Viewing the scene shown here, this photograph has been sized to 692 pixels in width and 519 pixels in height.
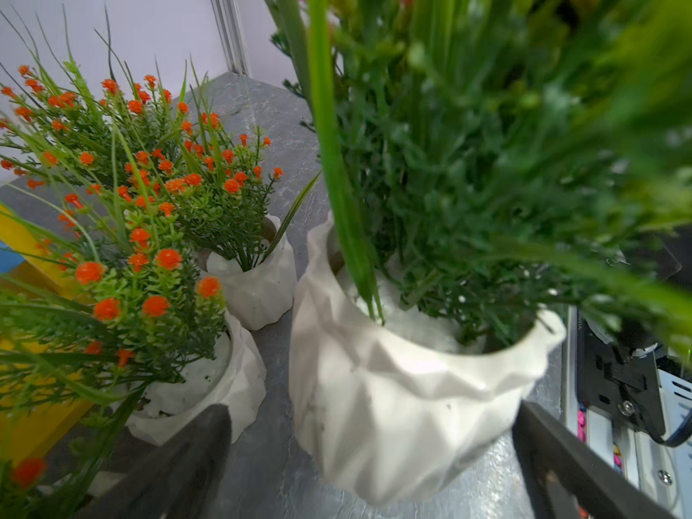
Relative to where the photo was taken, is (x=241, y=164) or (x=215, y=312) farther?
(x=241, y=164)

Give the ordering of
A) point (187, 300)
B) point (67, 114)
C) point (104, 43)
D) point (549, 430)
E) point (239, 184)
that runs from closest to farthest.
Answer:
point (549, 430) → point (187, 300) → point (239, 184) → point (67, 114) → point (104, 43)

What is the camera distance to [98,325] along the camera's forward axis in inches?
5.60

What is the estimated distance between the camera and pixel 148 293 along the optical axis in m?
0.13

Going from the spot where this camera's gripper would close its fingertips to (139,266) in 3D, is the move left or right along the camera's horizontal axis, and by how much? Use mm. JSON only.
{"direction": "left", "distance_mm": 97}

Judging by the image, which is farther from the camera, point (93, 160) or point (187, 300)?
point (93, 160)

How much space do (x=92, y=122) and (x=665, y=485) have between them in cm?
51.6

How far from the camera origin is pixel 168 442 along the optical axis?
0.08 meters

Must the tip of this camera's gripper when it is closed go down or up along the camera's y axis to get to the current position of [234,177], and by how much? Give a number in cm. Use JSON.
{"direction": "up", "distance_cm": 9.9}

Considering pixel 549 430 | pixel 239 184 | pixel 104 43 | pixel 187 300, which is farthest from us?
pixel 104 43

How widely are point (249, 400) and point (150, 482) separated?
18.1 cm

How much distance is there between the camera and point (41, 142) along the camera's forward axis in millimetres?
202

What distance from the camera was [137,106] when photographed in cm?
22.9

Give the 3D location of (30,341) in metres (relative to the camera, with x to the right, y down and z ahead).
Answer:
(-0.131, 0.032, 0.132)

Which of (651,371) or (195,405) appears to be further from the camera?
(651,371)

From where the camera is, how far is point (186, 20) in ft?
1.89

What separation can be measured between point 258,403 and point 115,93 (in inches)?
9.53

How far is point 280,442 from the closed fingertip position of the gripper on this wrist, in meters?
0.18

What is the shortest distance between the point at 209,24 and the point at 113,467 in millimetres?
720

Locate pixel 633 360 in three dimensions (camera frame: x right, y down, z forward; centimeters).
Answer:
(27.8, 9.2, 26.2)

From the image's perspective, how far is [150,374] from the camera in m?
0.17

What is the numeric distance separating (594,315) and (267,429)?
251mm

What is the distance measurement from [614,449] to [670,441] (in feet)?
0.15

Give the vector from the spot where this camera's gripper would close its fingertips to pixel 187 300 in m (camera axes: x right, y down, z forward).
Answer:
(-0.083, -0.031, 0.052)

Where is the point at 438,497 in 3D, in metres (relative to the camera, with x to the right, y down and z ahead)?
(0.072, 0.171, 0.221)

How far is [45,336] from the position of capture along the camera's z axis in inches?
5.29

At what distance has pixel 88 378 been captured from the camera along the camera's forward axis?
0.472 ft
